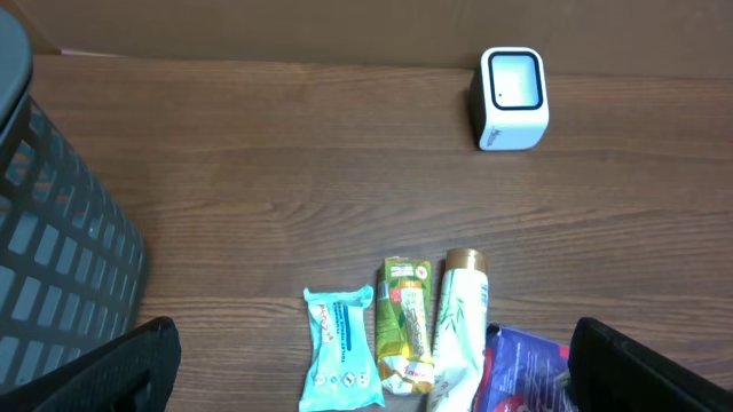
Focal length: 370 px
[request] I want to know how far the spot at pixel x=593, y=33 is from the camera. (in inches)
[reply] 21.8 in
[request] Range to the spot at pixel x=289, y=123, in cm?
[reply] 53.4 cm
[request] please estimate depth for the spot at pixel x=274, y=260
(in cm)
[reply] 44.5 cm
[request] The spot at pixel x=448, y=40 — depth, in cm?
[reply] 56.8 cm
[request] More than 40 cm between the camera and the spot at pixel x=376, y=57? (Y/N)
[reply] Y
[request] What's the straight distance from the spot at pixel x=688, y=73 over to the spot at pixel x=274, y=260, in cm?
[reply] 73.2 cm
